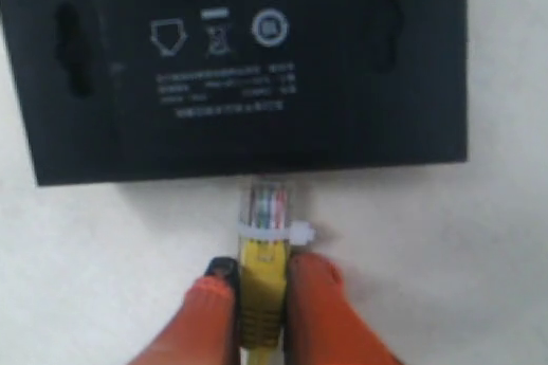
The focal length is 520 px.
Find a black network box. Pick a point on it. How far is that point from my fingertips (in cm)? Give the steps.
Where the fingertips would meet: at (266, 294), depth ≈ 12.0 cm
Black network box: at (229, 41), depth ≈ 8.9 cm
Forward = object depth − fingertip depth = 8.9 − 12.0 = -3.1 cm
Right of the fingertips ≈ -0.6 cm
Down from the fingertips ≈ -5.1 cm
Distance = √(forward² + right² + down²) = √((-3.1)² + (-0.6)² + (-5.1)²) = 6.0 cm
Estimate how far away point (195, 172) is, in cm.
9.6
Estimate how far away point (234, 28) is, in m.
0.088
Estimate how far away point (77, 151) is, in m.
0.097
